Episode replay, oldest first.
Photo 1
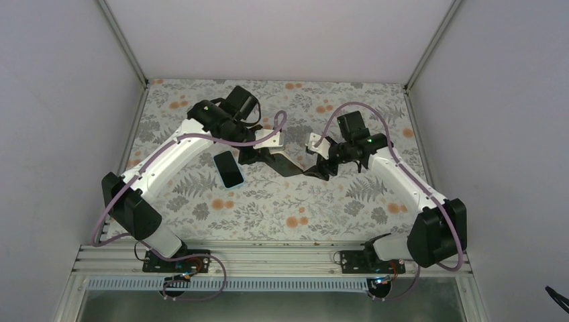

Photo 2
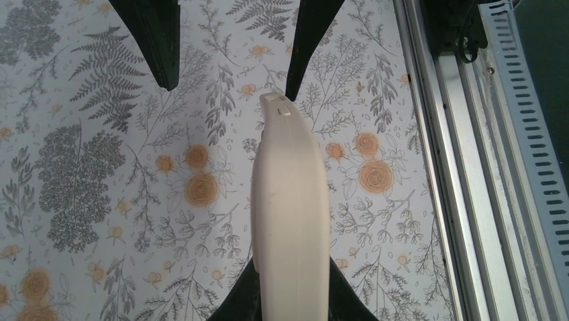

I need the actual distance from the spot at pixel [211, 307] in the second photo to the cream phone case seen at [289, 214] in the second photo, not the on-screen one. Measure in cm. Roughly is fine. That's roughly 29cm.
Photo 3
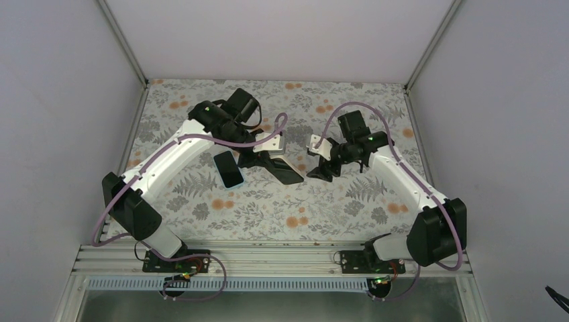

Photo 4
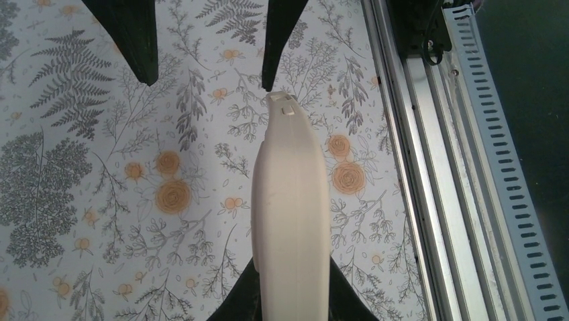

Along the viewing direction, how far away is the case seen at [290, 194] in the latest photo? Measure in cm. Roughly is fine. Looks like 6cm.
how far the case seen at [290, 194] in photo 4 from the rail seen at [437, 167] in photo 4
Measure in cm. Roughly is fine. roughly 34cm
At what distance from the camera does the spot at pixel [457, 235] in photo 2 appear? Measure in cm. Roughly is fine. Roughly 32cm from the viewpoint.
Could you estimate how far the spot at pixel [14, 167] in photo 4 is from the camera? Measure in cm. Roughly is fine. Roughly 33cm from the viewpoint.
